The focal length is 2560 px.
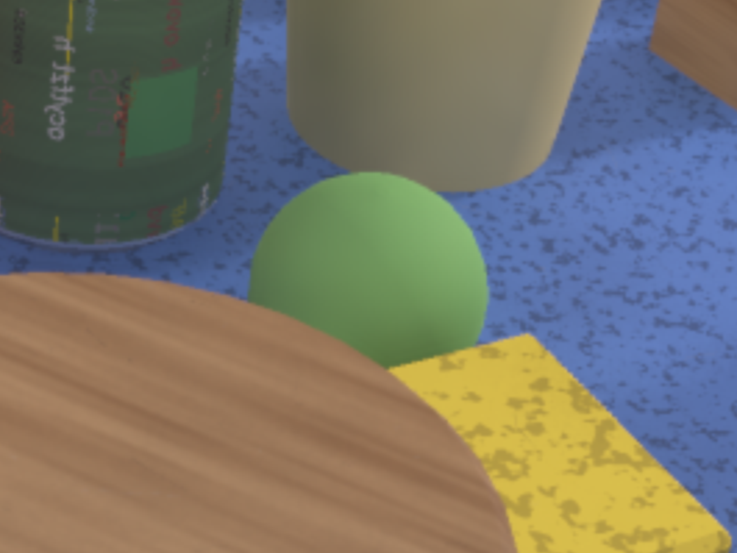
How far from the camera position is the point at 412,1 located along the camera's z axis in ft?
1.52

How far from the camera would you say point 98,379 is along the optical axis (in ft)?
0.84

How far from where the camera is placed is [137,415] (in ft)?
0.83

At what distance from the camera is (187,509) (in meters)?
0.24

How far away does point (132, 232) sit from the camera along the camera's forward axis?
1.494ft

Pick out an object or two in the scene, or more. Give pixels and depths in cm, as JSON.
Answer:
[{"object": "ball", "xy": [374, 268], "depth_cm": 40.7}]

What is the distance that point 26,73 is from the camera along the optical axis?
0.44 meters
